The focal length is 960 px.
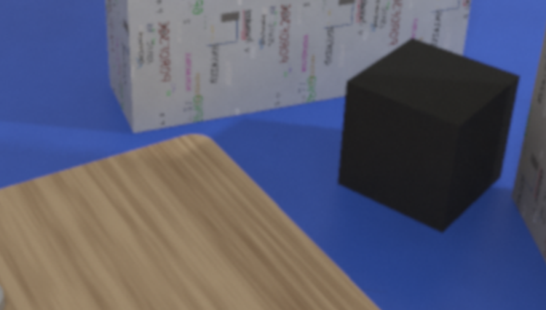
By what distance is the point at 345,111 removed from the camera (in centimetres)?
43.5

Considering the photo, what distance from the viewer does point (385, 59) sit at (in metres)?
0.445

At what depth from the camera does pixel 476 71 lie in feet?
1.441

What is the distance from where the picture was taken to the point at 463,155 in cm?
41.7

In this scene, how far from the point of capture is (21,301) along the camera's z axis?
383mm

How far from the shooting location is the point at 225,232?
1.391ft

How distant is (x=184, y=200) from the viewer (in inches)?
17.40
